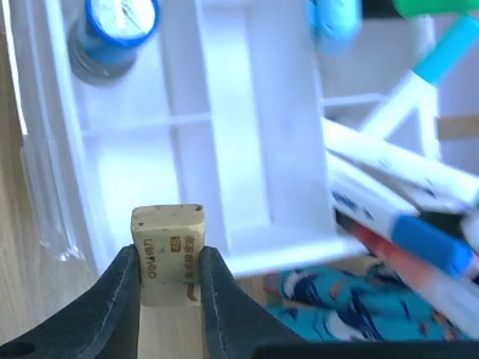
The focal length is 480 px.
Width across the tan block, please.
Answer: about 1.8 cm
